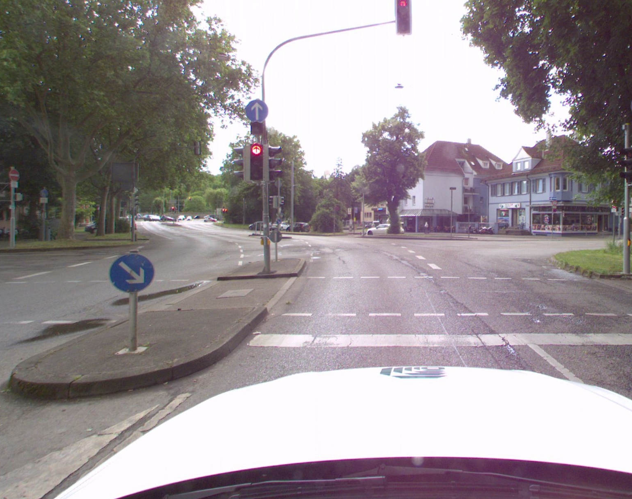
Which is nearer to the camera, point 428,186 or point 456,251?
point 456,251

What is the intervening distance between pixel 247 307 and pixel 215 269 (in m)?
7.47

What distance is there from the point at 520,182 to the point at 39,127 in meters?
43.7

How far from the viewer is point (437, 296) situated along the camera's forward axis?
7.50 metres

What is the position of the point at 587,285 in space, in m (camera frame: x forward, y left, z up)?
(8.27, -6.35, -0.89)

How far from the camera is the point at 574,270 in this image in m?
10.6

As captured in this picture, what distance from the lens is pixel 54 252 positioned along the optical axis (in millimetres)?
23096

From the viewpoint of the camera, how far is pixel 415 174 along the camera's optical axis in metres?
32.9

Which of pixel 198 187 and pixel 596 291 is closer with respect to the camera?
pixel 596 291

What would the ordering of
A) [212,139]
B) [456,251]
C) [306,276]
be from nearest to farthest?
1. [306,276]
2. [456,251]
3. [212,139]

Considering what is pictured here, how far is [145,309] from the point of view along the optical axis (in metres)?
8.13

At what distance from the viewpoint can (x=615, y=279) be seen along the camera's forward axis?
869 centimetres

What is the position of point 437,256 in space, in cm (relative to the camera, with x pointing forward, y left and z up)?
(1587, -508, -29)

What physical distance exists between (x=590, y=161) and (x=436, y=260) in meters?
6.86

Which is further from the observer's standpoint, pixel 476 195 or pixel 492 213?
pixel 476 195

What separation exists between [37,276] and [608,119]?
18.9 m

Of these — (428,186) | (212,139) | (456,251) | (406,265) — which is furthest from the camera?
(428,186)

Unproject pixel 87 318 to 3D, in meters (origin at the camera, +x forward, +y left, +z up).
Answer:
(7.56, 3.53, -1.05)

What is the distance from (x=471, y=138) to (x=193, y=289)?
61.4 metres

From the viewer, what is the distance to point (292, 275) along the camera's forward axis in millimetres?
10840

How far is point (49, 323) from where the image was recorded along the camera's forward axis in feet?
23.7

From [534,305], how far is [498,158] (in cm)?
6123

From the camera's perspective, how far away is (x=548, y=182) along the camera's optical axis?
39468 mm
